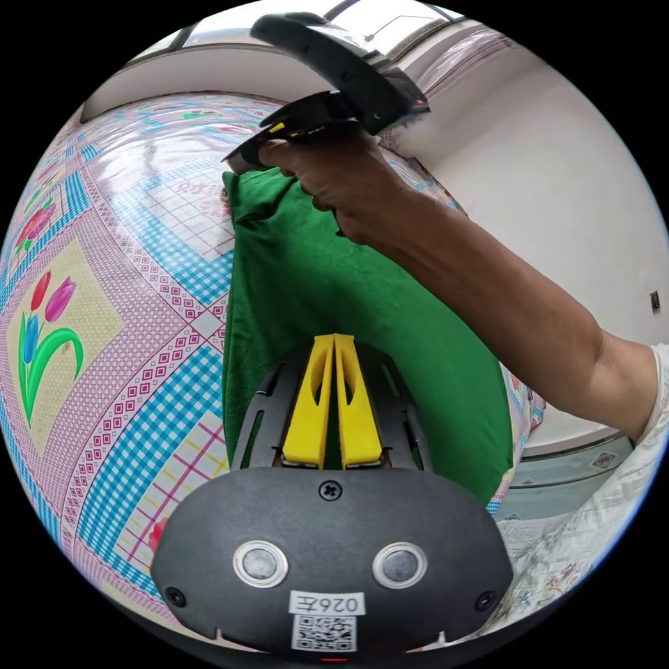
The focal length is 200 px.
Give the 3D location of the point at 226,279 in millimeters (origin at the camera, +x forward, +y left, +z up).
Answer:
(186, 121, 66)

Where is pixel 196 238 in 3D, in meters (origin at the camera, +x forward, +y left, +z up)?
(0.181, 0.173, 0.123)

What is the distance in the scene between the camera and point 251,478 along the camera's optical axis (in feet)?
0.15

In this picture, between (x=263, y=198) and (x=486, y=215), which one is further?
(x=486, y=215)

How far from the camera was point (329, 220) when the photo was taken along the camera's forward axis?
0.30 meters

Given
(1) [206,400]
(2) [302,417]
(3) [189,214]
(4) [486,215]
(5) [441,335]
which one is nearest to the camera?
(2) [302,417]

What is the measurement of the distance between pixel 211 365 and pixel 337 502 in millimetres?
156

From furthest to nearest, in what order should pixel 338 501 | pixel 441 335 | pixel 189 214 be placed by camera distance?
pixel 441 335
pixel 189 214
pixel 338 501

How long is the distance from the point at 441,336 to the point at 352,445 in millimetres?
341

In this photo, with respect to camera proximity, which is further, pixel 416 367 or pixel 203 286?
pixel 416 367

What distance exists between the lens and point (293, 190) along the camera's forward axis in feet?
0.91

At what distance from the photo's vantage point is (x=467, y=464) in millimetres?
269

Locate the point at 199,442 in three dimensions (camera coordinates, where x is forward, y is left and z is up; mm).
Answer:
(122, 112, -83)

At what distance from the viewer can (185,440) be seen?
0.12 meters

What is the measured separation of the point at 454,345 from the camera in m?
0.36

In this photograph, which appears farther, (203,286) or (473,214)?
(473,214)

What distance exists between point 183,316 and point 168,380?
6.2 centimetres

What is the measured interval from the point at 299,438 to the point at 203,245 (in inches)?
9.37

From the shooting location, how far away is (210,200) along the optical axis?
208 mm

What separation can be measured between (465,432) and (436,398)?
0.359 ft

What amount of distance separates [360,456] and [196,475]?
0.15m

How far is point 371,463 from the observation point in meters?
0.06

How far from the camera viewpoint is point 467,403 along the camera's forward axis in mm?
320
